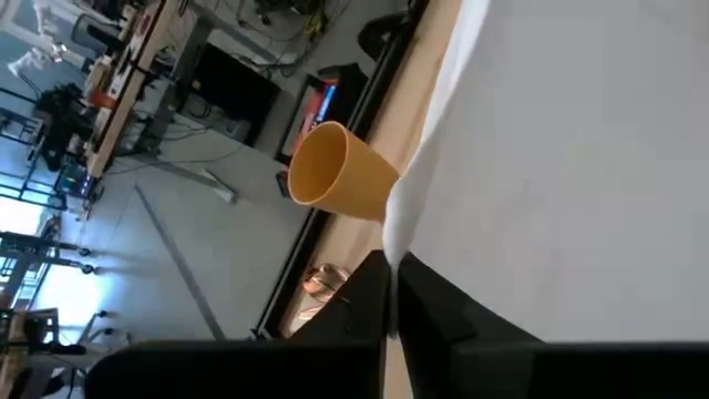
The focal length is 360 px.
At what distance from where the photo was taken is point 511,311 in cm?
22.4

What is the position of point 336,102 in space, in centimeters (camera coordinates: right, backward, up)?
(-7.7, -127.8, 35.8)

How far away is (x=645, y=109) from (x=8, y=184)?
471.5cm

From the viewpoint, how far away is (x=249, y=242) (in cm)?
215.4

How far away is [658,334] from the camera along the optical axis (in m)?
0.20

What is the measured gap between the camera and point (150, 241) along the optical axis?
11.149ft

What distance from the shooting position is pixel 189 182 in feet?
10.27

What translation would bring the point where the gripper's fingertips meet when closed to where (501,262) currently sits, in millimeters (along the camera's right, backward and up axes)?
(82, -120, -19)

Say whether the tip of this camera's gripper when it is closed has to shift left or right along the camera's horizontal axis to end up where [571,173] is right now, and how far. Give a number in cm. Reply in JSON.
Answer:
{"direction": "right", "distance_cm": 12.6}

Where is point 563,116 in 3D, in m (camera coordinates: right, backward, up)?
(0.135, -0.234, 0.057)

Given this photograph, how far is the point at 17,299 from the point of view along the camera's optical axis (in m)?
3.64

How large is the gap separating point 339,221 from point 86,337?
423.7cm

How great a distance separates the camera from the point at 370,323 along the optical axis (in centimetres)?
6.3

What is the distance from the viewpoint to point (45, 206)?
12.030ft

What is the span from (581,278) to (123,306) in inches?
159.15

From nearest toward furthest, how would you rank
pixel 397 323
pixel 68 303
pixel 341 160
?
1. pixel 397 323
2. pixel 341 160
3. pixel 68 303

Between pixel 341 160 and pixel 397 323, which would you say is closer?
pixel 397 323

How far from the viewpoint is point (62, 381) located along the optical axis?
2605 millimetres

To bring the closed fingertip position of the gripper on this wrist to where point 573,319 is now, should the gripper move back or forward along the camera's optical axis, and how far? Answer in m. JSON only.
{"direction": "forward", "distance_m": 0.109}

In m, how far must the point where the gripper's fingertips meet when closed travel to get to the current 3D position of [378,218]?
0.26

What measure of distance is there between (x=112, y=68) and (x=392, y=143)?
2.53m

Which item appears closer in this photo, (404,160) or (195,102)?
(404,160)

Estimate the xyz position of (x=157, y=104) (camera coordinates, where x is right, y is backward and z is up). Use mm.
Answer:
(-1279, -2277, 628)

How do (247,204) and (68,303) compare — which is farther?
(68,303)

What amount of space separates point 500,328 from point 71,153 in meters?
4.10

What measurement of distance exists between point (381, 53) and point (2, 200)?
4.63 m

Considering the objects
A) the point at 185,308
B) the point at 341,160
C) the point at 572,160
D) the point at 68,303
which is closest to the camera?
the point at 572,160
